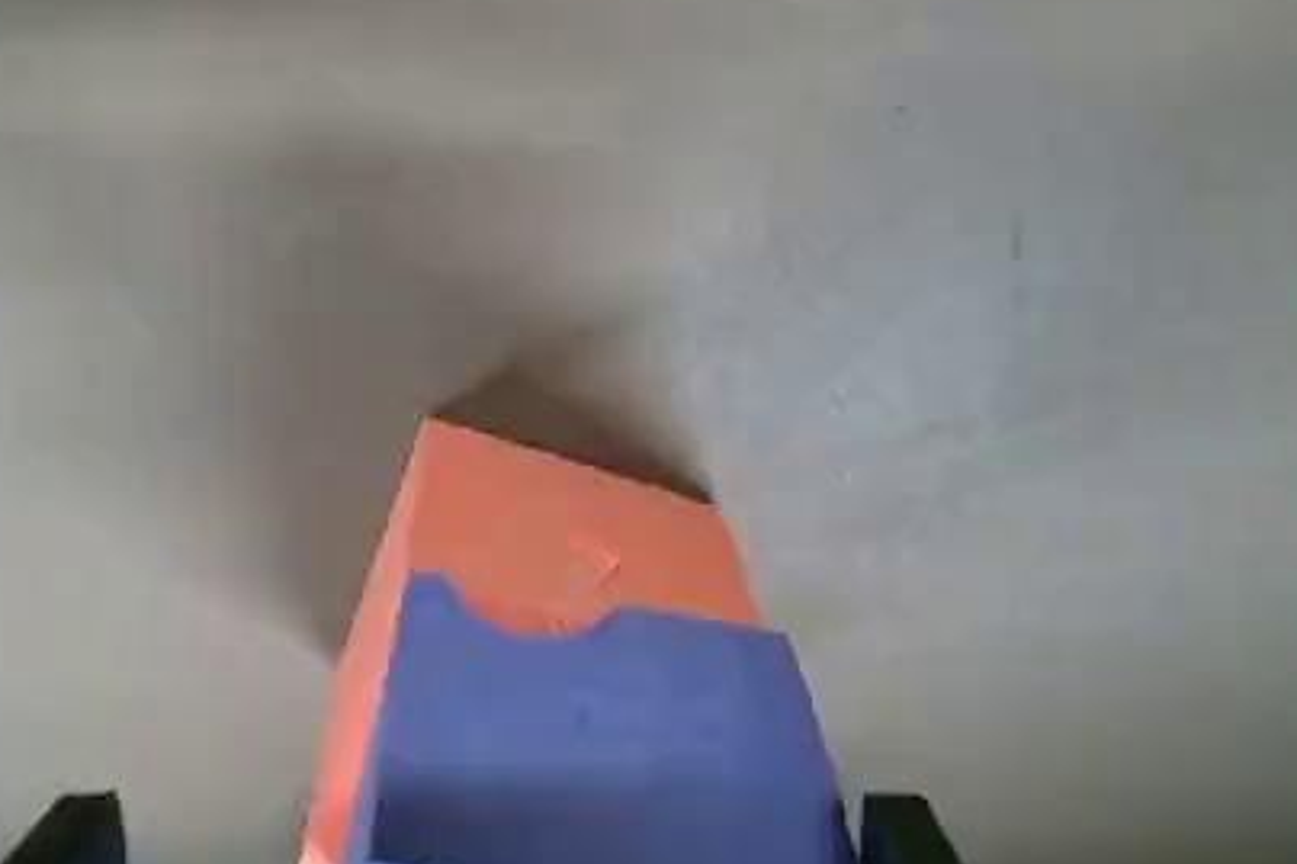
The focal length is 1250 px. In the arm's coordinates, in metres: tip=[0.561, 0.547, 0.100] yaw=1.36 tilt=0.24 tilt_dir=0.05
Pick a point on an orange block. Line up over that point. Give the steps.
Orange block: pixel (550, 541)
Going straight down, the gripper lands at: (504, 804)
Error right in the picture ≈ 0.007 m
Error up in the picture ≈ 0.010 m
Picture right, in the arm's axes = (cos(yaw), sin(yaw)) = (cos(1.36), sin(1.36)) = (0.209, 0.978)
Picture up, in the arm's axes = (-sin(yaw), cos(yaw)) = (-0.978, 0.209)
Move = error right × picture right + error up × picture up = 0.007 × (0.209, 0.978) + 0.010 × (-0.978, 0.209) = (-0.008, 0.009) m
New position = tip + move = (0.561, 0.547) + (-0.008, 0.009) = (0.553, 0.556) m
Length of the move = √((-0.008)² + 0.009²) = 0.012 m
Lined up before the move (within 0.02 m)? 0.012 < 0.02, so yes
